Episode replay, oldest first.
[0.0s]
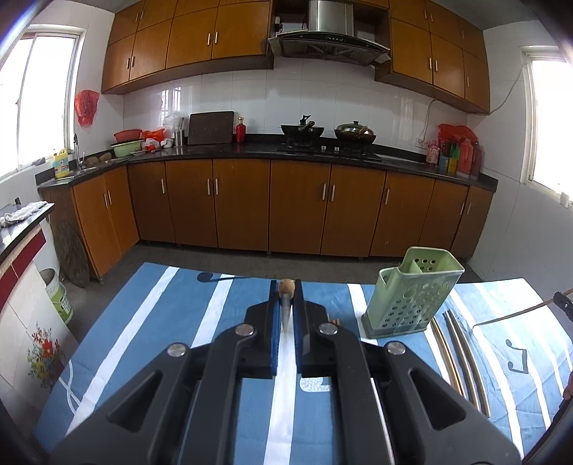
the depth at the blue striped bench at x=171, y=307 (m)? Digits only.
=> 0.340
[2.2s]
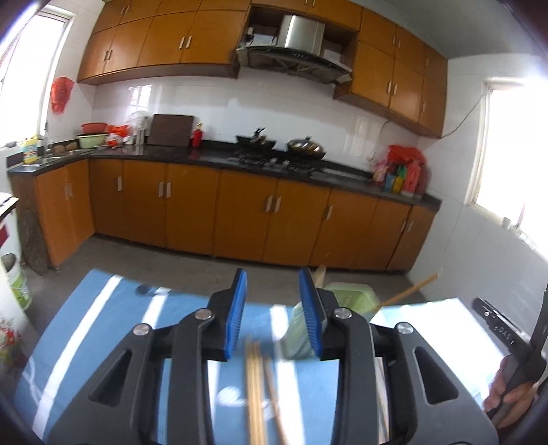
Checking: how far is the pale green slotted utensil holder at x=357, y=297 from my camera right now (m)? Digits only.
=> 0.330
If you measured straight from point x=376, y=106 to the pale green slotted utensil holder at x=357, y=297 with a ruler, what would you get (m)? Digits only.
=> 1.722
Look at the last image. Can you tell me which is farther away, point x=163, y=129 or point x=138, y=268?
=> point x=163, y=129
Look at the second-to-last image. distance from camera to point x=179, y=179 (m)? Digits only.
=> 1.352
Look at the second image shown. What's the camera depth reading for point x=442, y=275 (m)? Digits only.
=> 1.367
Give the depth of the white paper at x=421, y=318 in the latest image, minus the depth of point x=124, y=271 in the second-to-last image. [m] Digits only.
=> -0.817
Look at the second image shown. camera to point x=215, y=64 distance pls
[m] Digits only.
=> 1.141
